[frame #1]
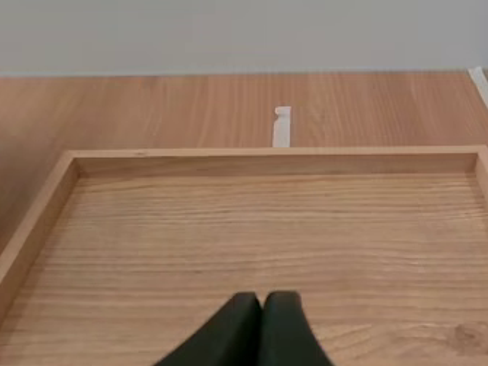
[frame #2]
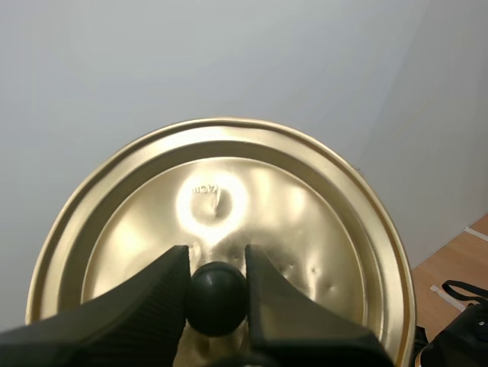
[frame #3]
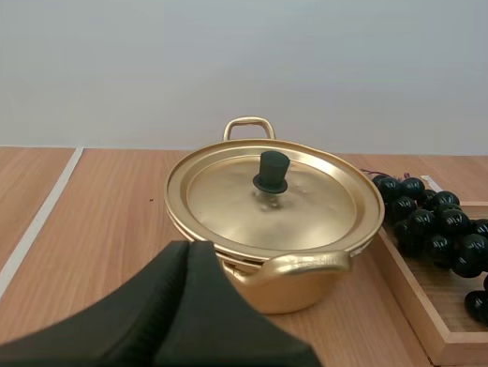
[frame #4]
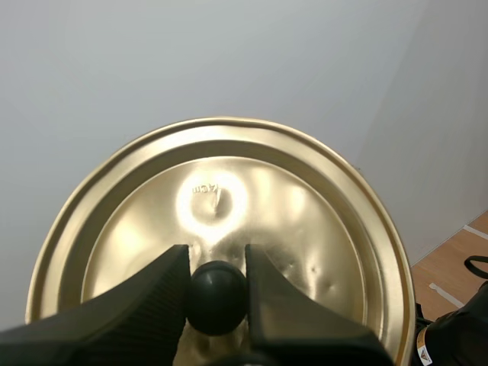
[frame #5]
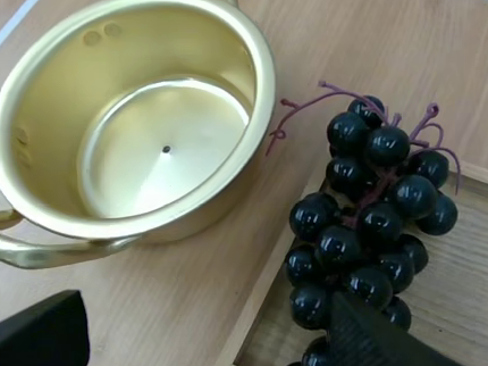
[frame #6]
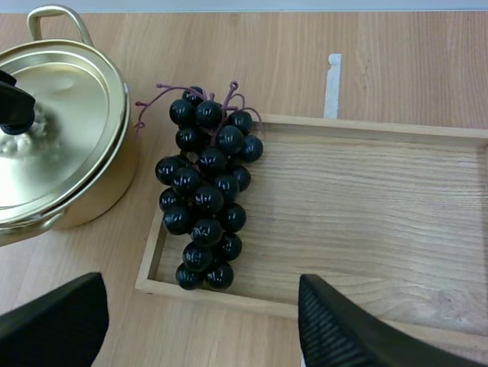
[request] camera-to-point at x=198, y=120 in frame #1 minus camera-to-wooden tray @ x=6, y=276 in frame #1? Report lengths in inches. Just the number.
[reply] 5.6
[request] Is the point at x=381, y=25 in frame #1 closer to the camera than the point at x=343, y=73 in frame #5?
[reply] Nope.
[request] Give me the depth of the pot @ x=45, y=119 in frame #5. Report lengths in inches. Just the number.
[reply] 11.1
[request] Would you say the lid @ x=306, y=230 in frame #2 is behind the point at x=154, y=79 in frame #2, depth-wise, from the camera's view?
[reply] Nope.
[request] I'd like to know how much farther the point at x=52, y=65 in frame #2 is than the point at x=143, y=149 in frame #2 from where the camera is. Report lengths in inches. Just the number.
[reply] 7.6
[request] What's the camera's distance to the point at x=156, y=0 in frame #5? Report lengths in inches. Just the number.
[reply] 10.7
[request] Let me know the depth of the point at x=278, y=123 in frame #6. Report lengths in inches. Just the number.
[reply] 11.6
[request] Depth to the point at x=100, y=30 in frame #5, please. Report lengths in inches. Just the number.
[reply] 11.1
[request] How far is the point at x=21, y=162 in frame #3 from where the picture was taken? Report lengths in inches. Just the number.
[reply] 17.2
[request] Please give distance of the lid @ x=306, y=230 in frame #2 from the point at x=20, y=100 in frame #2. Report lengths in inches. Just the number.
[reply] 14.4
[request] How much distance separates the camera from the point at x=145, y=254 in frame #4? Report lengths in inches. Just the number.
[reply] 5.5
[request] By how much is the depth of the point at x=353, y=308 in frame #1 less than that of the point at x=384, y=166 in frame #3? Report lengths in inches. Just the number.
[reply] 9.0
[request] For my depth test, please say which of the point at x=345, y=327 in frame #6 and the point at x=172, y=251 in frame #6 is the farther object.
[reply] point at x=172, y=251 in frame #6
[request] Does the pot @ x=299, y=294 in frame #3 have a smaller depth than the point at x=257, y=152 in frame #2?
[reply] Nope.
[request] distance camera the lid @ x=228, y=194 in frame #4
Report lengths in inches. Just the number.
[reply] 5.7
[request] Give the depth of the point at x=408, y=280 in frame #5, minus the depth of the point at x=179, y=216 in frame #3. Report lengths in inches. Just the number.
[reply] -2.5
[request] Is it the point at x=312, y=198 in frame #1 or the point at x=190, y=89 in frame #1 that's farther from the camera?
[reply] point at x=190, y=89 in frame #1
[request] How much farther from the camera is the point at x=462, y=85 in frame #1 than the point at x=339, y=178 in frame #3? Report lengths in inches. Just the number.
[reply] 4.6
